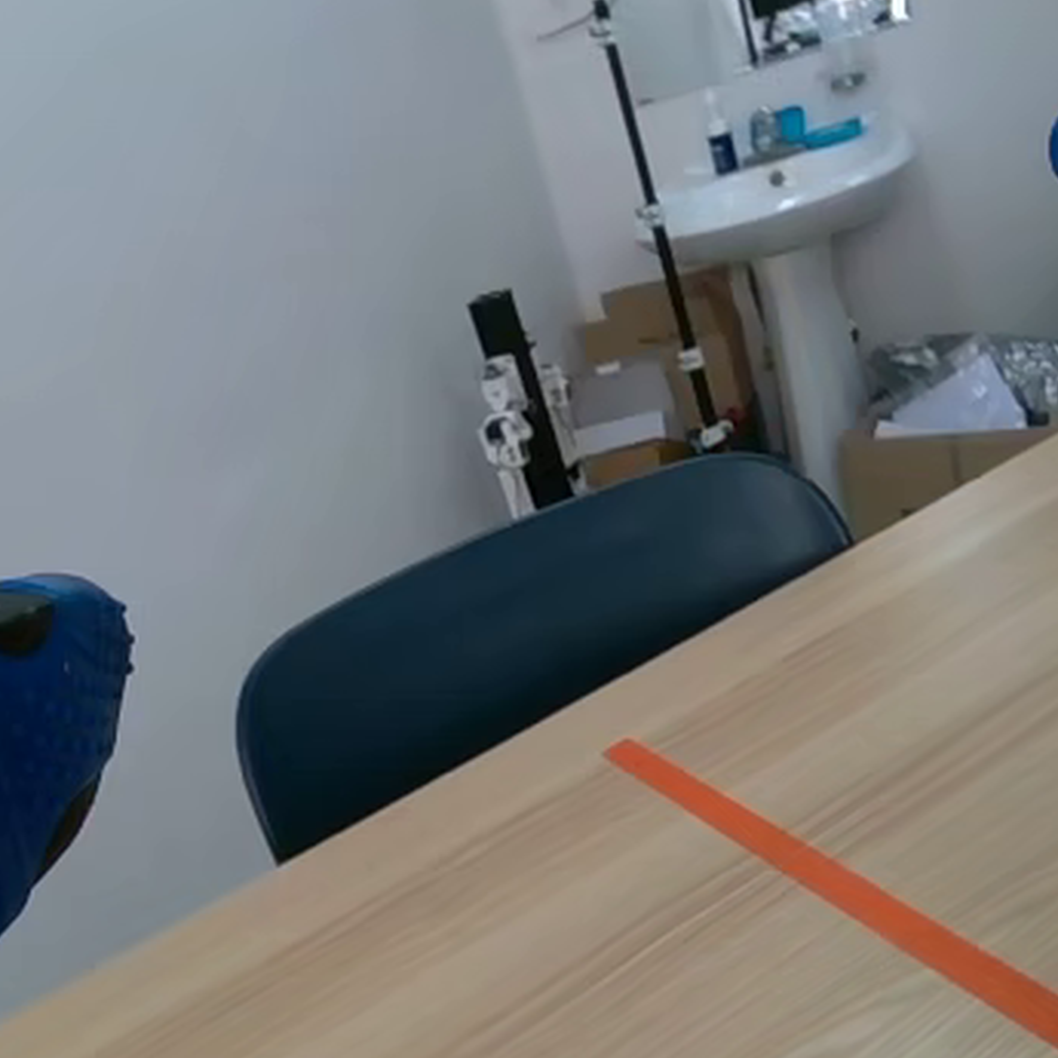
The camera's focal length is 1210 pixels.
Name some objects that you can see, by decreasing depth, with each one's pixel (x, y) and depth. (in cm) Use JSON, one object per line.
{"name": "cardboard box", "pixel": [642, 314], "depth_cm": 260.7}
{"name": "cardboard box", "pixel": [617, 467], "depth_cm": 244.1}
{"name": "cardboard box", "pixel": [887, 483], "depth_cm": 231.6}
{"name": "white pedestal sink", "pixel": [783, 219], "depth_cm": 222.9}
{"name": "dark blue chair", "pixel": [464, 651], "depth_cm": 78.3}

